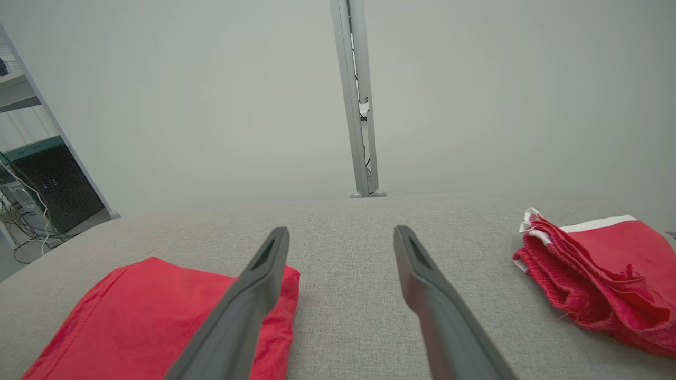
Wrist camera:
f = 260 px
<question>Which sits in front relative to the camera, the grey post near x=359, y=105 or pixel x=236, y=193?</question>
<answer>the grey post near x=359, y=105</answer>
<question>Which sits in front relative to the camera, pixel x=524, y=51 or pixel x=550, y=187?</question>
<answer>pixel x=524, y=51</answer>
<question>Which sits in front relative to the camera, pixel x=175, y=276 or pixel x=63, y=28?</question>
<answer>pixel x=175, y=276</answer>
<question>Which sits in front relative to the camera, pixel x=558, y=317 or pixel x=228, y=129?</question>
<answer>pixel x=558, y=317</answer>
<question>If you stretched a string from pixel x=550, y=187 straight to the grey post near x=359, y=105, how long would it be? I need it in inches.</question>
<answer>22.1 inches</answer>
